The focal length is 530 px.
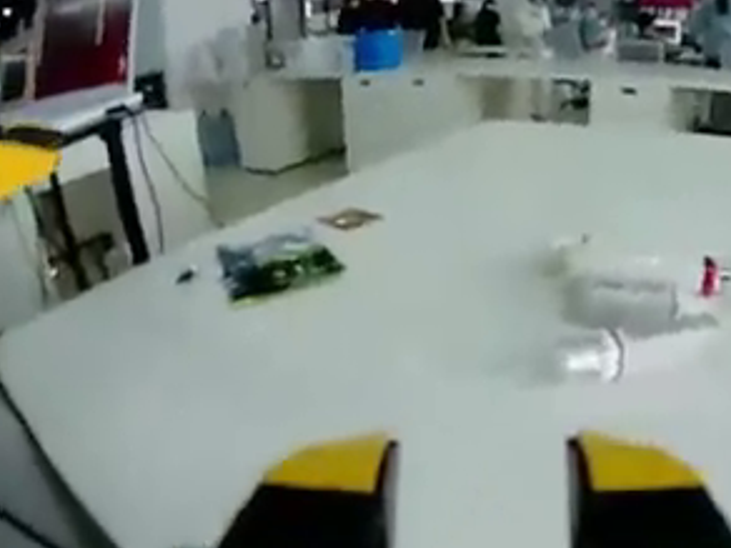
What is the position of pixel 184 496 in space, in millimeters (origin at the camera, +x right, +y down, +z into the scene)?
(-109, 129, 272)

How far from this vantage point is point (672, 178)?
67.2 centimetres

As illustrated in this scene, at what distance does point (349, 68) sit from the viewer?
320.2cm

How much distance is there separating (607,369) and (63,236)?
1705 mm

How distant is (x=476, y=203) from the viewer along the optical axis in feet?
2.168

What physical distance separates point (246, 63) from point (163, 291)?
3.719 metres

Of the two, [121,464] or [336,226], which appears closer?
[121,464]

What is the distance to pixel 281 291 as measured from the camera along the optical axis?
0.498m

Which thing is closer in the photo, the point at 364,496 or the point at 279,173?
the point at 364,496

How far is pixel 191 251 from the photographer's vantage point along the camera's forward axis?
2.030 ft

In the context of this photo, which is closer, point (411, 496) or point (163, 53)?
point (411, 496)

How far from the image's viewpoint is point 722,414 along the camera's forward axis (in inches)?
10.20

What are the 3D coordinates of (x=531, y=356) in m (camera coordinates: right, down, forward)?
(0.116, 0.060, 0.355)

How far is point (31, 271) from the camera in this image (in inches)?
63.58

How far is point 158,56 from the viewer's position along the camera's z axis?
13.299ft

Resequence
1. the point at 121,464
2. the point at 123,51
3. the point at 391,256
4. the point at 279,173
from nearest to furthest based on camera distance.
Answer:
1. the point at 121,464
2. the point at 391,256
3. the point at 123,51
4. the point at 279,173

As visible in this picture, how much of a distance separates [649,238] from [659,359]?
0.763 ft

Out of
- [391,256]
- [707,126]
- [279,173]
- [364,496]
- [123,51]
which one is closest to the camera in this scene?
[364,496]

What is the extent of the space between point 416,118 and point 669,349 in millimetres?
2721

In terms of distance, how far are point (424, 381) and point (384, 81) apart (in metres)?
2.805

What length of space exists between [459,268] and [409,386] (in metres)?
0.183

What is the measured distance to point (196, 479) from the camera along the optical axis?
285 mm

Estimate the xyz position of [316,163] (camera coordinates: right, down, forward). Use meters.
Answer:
(-0.385, -0.830, 3.943)
